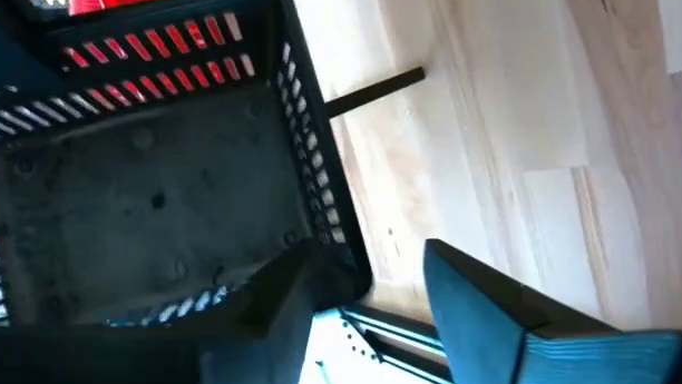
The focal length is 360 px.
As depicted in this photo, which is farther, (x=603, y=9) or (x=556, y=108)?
(x=556, y=108)

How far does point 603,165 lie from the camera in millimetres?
230

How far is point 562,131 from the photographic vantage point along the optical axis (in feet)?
0.788

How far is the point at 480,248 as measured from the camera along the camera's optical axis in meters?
0.324

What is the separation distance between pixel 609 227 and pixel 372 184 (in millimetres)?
220

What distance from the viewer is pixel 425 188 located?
34.7 cm

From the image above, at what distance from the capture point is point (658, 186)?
21.3 centimetres

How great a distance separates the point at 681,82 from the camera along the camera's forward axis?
190 millimetres

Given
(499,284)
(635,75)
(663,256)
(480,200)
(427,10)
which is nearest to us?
(499,284)

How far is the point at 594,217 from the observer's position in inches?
9.62

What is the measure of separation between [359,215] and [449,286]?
35.3cm

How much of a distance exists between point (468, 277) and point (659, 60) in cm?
20.6

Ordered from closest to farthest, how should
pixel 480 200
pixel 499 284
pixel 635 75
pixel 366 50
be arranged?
pixel 499 284
pixel 635 75
pixel 480 200
pixel 366 50

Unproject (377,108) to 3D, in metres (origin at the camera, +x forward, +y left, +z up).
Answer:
(0.355, -0.036, 0.082)

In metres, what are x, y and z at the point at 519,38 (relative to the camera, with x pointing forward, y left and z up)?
(0.239, -0.120, 0.103)

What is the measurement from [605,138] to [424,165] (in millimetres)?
145

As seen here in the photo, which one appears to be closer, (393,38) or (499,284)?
(499,284)

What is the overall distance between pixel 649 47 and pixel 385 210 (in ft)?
0.850

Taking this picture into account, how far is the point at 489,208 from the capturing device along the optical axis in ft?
0.991

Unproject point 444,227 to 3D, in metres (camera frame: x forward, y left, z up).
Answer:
(0.347, -0.100, -0.034)

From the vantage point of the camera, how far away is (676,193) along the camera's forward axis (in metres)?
0.207

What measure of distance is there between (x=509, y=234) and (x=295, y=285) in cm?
27.0

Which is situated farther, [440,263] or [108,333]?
[440,263]
